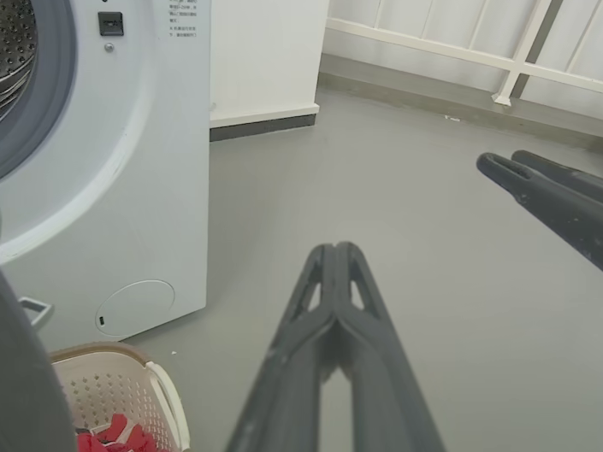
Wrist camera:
Q: Work out whether the railing at column 533, row 28 or the floor at column 398, row 173 is the more distant one.
A: The railing.
Q: Give me the depth of the spot at pixel column 282, row 119. Measure in cm.
A: Close to 135.9 centimeters.
Q: Of the spot at pixel column 190, row 286 and the spot at pixel column 382, row 170, which one is farther from the camera?
A: That would be the spot at pixel column 382, row 170.
Q: Compute the norm of the vector from the floor at column 398, row 173 to the railing at column 533, row 28. Measure in cm.
A: approx 85.6 centimeters
